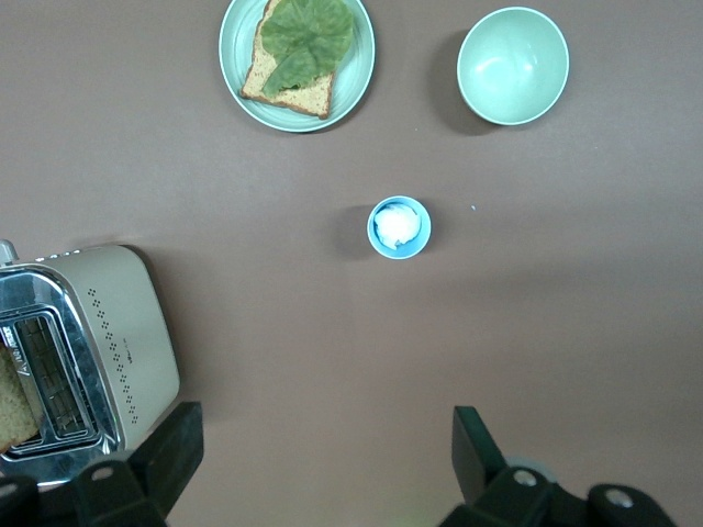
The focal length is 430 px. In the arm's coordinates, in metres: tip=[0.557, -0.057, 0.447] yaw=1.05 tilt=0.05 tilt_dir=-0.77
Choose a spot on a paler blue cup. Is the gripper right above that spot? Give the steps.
Paler blue cup: at (400, 227)
Going straight down, the gripper lands at: (352, 268)
Gap right in the picture ≈ 0.065 m
Gap up in the picture ≈ 0.058 m
Picture right, in the arm's axes = (cos(yaw), sin(yaw)) = (cos(1.05), sin(1.05)) = (0.498, 0.867)
Picture up, in the arm's axes = (-sin(yaw), cos(yaw)) = (-0.867, 0.498)
Move = gap right × picture right + gap up × picture up = 0.065 × (0.498, 0.867) + 0.058 × (-0.867, 0.498) = (-0.018, 0.085) m
Target = tip + move = (0.557, -0.057) + (-0.018, 0.085) = (0.539, 0.028) m
Distance to move = √((-0.018)² + 0.085²) = 0.087 m
Lined up (within 0.02 m)? 0.087 ≥ 0.02, so no
